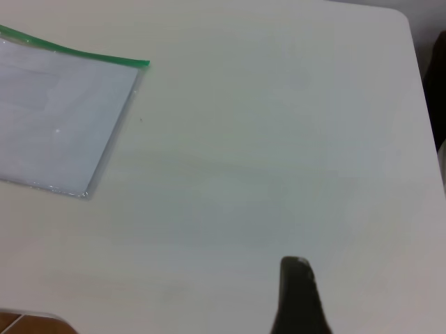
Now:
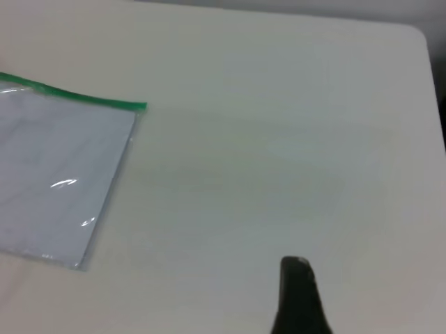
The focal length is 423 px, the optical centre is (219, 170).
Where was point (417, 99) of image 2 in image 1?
[400, 64]
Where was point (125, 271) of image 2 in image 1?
[127, 201]
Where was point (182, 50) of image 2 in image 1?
[182, 18]
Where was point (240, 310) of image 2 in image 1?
[235, 237]
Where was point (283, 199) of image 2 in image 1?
[276, 144]
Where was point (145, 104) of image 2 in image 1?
[147, 62]
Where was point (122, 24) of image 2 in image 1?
out of view
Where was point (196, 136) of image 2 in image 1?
[195, 89]
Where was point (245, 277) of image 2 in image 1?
[240, 209]
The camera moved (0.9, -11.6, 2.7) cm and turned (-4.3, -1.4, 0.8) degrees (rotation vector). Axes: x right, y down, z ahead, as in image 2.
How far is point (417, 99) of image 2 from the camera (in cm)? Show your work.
Match in image 1: (400, 64)
Lens distortion: small
Corrected for the turn = (400, 64) rotated by (4.3, 1.4, -0.8) degrees = (415, 25)
Parallax in y = 25 - 99 = -74 px
Pixels from centre = 25 - 170 = -145 px
Depth = (focal length · move down - pixels from centre · move ahead) / parallax = (423 · (-11.6) - (-145) · 2.7) / (-74) = (-4906.8 - (-391.5)) / (-74) = -4515.3 / (-74) = 61.0 cm
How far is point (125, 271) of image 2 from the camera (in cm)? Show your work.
Match in image 1: (127, 201)
Lens distortion: small
Corrected for the turn = (127, 201) rotated by (4.3, 1.4, -0.8) degrees = (138, 170)
Parallax in y = 170 - 271 = -101 px
Pixels from centre = 170 - 170 = 0 px
Depth = (focal length · move down - pixels from centre · move ahead) / parallax = (423 · (-11.6) - 0 · 2.7) / (-101) = (-4906.8 - 0) / (-101) = -4906.8 / (-101) = 48.6 cm
